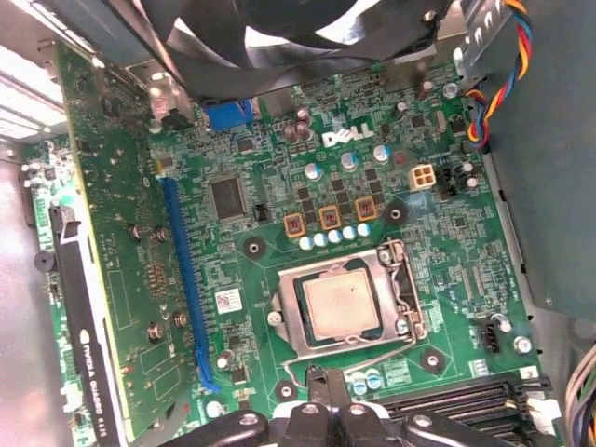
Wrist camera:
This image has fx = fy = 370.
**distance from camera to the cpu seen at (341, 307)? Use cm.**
18.4 cm

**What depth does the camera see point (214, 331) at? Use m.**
0.195 m

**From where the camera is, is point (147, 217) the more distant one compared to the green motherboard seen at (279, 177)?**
no

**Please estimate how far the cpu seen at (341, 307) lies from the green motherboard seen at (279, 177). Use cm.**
7.5 cm

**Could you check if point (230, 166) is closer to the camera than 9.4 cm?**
no

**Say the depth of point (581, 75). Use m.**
0.123 m

